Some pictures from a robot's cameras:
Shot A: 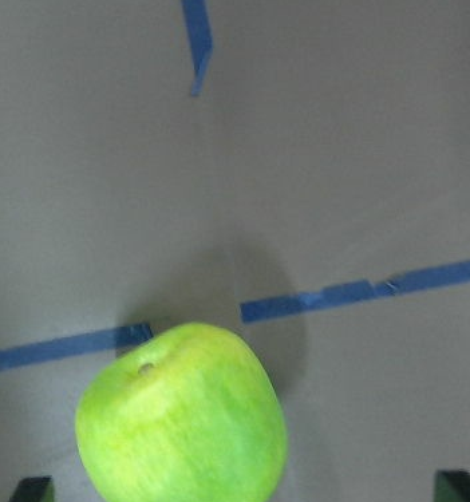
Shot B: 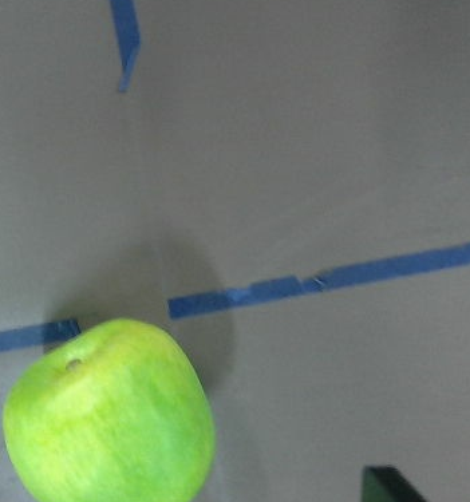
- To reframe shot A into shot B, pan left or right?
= right
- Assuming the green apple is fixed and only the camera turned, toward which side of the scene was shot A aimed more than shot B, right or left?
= left
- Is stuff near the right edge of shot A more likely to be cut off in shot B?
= no
